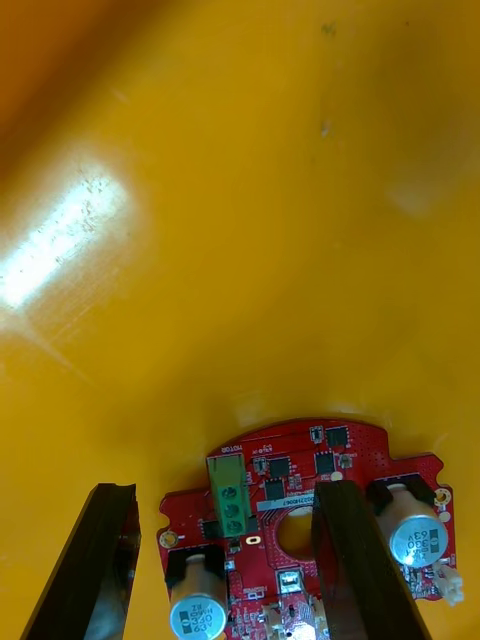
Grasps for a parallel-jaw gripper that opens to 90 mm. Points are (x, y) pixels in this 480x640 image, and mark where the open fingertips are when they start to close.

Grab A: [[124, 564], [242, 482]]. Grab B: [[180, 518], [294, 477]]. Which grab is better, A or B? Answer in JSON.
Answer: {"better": "B", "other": "finger_hits_object"}

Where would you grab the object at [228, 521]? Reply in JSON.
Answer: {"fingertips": [[177, 499], [285, 472]]}

